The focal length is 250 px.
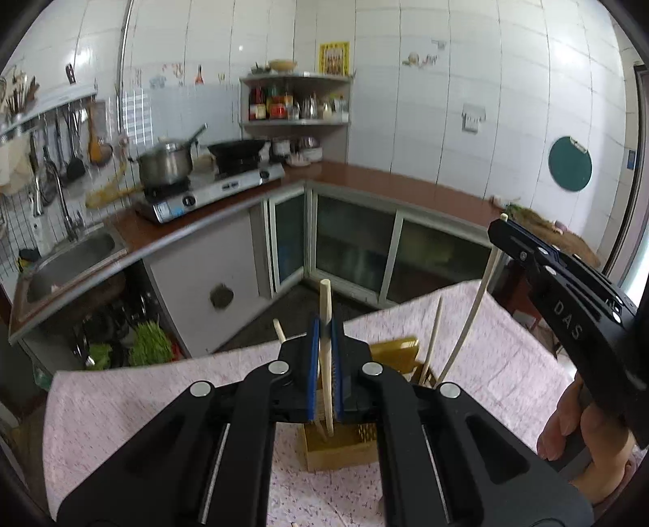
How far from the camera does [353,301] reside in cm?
153.7

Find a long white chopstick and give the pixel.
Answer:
[473,312]

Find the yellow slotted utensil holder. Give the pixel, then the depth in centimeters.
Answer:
(341,450), 17.6 centimeters

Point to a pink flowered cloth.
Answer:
(499,349)

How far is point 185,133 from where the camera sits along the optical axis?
114.5cm

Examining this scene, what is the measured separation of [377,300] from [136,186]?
150.0cm

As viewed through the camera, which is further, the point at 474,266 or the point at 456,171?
the point at 456,171

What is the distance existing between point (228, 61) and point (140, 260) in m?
1.334

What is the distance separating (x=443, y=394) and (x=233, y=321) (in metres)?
1.364

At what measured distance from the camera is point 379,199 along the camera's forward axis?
1138 millimetres

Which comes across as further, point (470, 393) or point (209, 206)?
point (209, 206)

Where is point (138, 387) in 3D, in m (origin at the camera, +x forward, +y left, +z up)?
(0.298, 0.319, -0.222)

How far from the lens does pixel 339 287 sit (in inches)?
60.38

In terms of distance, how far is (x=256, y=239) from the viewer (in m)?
1.231

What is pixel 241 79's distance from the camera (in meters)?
1.264

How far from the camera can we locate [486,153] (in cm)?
119.7

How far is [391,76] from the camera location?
127.6 cm

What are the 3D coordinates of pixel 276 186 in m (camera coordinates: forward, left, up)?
(1.190, 0.235, 0.357)

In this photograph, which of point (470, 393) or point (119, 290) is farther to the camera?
point (119, 290)

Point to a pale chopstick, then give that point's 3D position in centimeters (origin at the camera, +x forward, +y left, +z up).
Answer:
(325, 296), at (13.2, -0.1, -2.0)

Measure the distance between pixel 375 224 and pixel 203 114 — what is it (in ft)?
3.916
